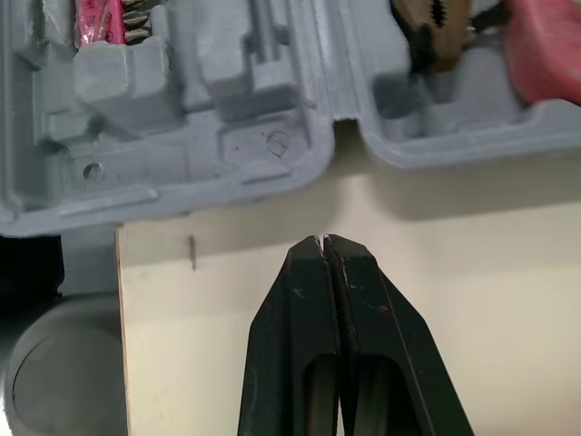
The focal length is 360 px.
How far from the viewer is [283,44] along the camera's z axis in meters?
0.118

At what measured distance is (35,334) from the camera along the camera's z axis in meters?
0.199

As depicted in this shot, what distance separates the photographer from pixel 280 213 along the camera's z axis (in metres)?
0.122

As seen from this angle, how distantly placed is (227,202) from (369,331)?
64 millimetres

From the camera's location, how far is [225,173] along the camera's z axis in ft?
0.392

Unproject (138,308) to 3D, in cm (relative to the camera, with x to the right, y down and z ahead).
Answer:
(-5.5, 3.3, 12.8)

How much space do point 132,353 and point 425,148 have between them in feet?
0.396

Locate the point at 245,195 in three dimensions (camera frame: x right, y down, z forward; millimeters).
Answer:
(-14, -7, 109)

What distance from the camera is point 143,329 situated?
126 millimetres

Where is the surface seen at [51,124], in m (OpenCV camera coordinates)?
(-0.090, -0.035, 0.132)

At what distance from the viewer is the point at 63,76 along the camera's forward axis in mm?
133

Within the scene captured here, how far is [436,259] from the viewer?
0.115 meters

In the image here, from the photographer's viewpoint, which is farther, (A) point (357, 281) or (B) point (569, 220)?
(B) point (569, 220)

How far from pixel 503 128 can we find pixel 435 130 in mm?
19

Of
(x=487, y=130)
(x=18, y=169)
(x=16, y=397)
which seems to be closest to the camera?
(x=487, y=130)

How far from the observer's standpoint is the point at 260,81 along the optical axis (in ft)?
0.395

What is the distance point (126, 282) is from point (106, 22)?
95mm

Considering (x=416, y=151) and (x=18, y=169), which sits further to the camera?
(x=18, y=169)

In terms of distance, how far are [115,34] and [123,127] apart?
0.115 feet

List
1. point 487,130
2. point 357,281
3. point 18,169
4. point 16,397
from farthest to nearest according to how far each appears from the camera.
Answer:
point 16,397 > point 18,169 > point 487,130 > point 357,281

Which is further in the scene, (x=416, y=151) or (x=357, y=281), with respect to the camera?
(x=416, y=151)

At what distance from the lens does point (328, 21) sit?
118 mm

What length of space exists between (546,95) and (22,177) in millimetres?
180
